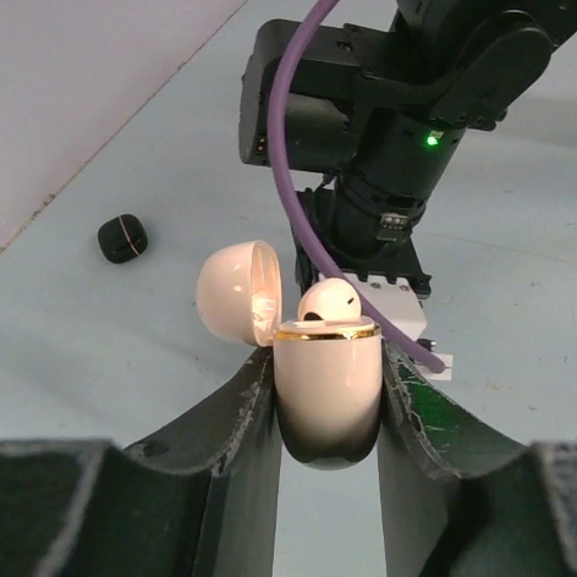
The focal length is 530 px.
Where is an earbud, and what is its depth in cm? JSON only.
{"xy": [330, 302], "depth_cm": 12.7}
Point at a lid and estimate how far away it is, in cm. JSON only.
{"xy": [240, 274], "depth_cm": 10.4}
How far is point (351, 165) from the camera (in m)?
0.302
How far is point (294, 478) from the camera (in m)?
0.372
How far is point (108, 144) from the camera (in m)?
0.639
